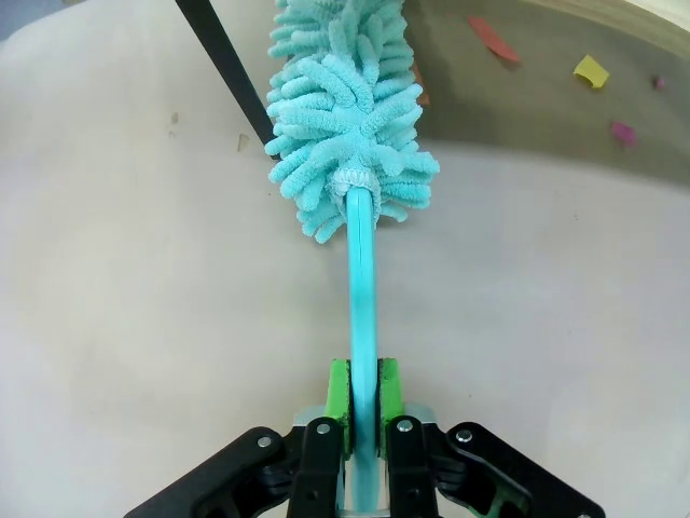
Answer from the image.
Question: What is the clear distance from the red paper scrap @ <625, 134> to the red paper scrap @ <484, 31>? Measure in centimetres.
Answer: 8.9 cm

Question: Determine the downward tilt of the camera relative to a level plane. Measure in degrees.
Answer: 82 degrees

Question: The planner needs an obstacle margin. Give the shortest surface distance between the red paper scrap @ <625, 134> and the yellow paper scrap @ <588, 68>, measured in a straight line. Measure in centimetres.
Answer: 3.1 cm

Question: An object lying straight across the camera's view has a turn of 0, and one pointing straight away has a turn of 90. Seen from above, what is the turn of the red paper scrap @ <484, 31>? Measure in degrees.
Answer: 59 degrees

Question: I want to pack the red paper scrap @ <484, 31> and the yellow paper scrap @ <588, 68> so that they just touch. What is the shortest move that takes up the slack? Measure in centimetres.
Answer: 4.8 cm

